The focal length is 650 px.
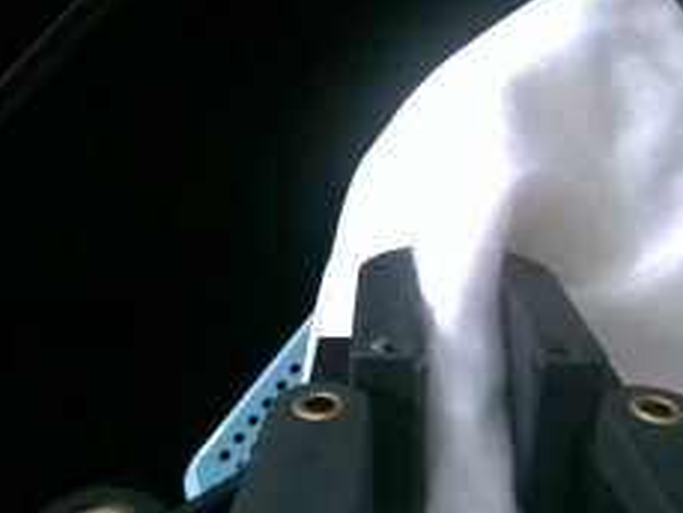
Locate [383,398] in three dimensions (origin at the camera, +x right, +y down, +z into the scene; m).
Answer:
(0.005, 0.016, 0.074)

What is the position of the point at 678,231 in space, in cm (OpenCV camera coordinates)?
(6.0, -0.5, 11.2)

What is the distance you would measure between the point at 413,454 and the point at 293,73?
0.996 meters

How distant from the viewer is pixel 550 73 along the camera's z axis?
0.367ft

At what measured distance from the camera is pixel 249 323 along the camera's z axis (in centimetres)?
110.3

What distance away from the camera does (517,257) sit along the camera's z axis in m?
0.094

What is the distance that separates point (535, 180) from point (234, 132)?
0.947 m

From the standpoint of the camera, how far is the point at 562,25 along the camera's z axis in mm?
120

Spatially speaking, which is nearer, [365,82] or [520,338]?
[520,338]

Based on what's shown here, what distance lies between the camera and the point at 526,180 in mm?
95

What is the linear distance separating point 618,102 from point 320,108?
0.959 metres

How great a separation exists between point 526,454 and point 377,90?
1052 mm

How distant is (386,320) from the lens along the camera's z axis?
81 millimetres

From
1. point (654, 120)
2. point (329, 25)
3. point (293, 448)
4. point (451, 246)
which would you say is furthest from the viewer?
point (329, 25)

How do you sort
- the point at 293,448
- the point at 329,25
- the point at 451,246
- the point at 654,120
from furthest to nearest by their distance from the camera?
the point at 329,25
the point at 654,120
the point at 451,246
the point at 293,448

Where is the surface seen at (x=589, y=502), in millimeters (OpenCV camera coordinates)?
(27, 27, 70)

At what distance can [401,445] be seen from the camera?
0.075 m

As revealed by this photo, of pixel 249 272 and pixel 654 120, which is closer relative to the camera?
pixel 654 120

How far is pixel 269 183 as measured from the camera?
105.0cm

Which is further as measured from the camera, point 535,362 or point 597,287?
point 597,287

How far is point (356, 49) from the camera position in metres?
1.048

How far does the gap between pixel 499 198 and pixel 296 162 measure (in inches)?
38.61

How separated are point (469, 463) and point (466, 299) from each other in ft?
0.070
